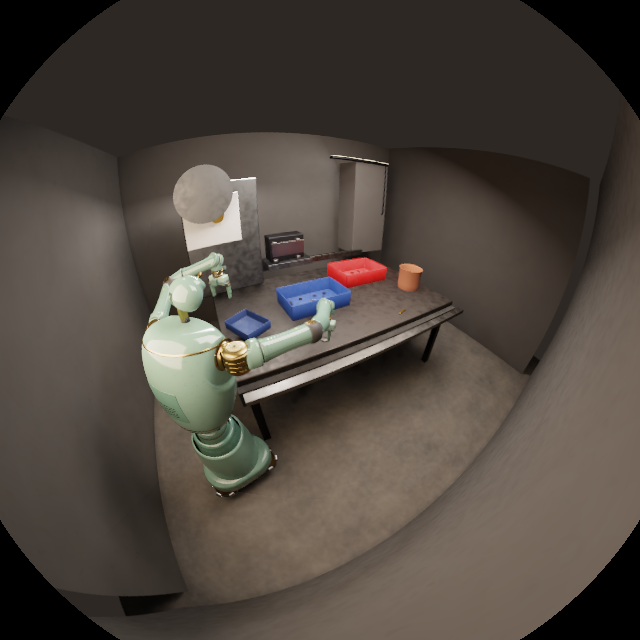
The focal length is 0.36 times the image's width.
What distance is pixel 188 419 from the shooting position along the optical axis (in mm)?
709

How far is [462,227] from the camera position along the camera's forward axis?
2276 mm

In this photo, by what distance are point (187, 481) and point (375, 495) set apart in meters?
1.33

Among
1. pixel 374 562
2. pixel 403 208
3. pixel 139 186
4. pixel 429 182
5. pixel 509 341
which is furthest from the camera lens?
pixel 403 208

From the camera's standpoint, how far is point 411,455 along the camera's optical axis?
1400mm

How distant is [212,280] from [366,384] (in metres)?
1.58

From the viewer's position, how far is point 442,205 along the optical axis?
7.917ft

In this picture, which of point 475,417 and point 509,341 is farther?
point 509,341

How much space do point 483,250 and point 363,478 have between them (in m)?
2.65

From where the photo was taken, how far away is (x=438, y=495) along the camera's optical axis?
3.590 feet

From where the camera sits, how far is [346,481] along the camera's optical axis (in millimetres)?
1270

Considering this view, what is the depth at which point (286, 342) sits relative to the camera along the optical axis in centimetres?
81.1

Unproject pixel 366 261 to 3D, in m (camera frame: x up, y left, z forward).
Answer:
(0.628, -0.500, 2.355)

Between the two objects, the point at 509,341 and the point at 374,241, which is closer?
the point at 509,341

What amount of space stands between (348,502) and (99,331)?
2034mm

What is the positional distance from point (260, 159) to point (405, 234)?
7.616 ft

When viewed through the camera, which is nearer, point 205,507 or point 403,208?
point 205,507

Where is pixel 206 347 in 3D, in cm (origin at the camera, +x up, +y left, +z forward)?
(-9.1, 37.5, 68.5)

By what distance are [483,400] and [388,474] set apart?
1253mm

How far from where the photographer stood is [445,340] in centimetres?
255.4

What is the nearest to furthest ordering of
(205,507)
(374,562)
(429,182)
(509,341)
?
1. (374,562)
2. (205,507)
3. (509,341)
4. (429,182)

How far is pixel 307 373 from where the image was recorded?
1170 millimetres

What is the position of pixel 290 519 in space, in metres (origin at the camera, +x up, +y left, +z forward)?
(-1.252, 0.185, 1.032)
